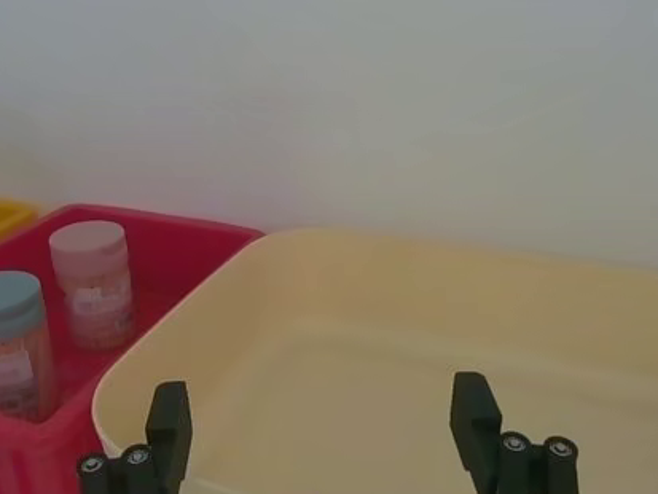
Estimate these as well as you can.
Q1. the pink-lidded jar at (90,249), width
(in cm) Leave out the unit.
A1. 4.3

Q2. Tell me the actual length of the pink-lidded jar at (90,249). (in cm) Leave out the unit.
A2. 8.8

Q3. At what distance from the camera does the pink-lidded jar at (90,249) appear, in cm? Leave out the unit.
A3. 40.6

